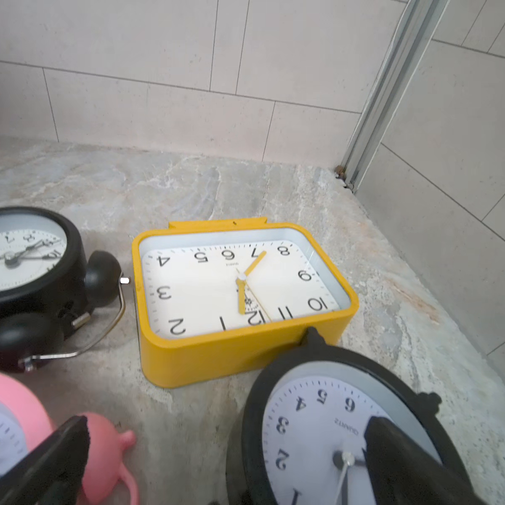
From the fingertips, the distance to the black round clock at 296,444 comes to 2.1 inches.
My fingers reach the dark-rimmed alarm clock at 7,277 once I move 5.0 inches left, 0.4 inches up and 3.1 inches forward.
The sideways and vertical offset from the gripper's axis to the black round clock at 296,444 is 1.2 inches right and 1.6 inches down.
